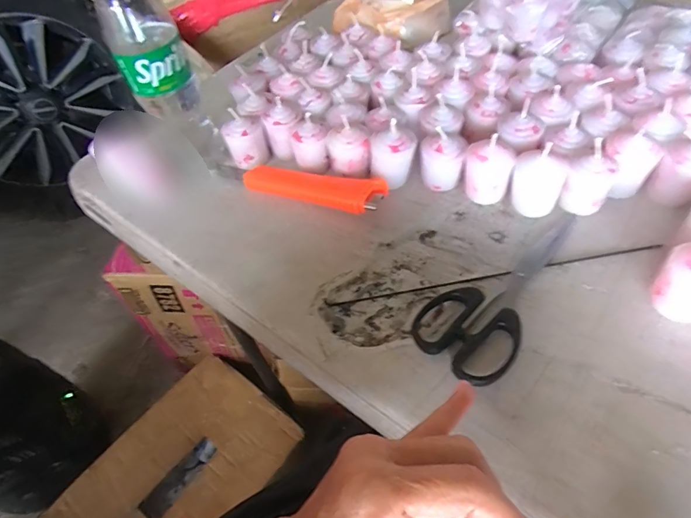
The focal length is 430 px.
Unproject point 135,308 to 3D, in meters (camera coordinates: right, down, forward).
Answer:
(-0.440, 0.104, 0.889)

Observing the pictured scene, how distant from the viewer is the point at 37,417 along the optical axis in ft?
2.457

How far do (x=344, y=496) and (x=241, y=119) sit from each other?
0.342 m

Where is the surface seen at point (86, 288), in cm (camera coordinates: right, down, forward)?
(-83.0, 9.5, 136.2)

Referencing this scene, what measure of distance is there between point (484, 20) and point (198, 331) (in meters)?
0.782

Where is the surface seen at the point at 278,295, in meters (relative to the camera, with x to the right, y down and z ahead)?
(-0.053, 0.028, 0.336)

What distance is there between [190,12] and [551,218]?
2.284ft

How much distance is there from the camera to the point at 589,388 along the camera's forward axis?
26.4 centimetres

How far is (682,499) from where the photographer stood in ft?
0.729

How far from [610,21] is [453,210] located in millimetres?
303

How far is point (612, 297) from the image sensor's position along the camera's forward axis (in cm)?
30.1

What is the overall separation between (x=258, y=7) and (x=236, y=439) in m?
0.837

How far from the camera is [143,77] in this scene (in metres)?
0.351

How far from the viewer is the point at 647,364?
26.8 centimetres

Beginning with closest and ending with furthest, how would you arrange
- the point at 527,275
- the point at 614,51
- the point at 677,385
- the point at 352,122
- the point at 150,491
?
the point at 677,385
the point at 527,275
the point at 352,122
the point at 614,51
the point at 150,491

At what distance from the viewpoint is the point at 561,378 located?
27.0 cm

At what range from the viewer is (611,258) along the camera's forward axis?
0.320 metres

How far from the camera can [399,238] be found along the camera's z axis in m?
0.361

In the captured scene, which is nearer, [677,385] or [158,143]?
[677,385]

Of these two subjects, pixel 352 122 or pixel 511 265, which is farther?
pixel 352 122

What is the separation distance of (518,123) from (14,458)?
0.993m

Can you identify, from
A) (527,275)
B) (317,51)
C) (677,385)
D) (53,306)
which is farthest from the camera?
(53,306)

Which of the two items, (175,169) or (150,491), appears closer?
(175,169)
